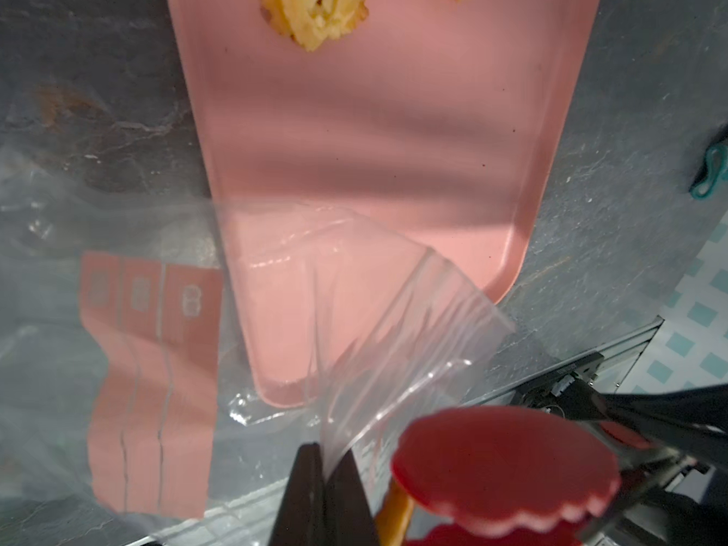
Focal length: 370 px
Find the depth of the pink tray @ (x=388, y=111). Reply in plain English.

The pink tray @ (x=388, y=111) sits about 17.8 cm away.

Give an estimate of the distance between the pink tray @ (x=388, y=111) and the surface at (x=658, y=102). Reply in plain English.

Close to 28.0 cm.

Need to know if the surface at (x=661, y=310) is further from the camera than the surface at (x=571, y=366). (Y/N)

Y.

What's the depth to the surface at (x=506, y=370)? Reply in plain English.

About 43.5 cm from the camera.

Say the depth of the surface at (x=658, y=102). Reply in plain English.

Its depth is about 32.8 cm.

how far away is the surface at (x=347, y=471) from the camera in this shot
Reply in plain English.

About 8.3 cm.

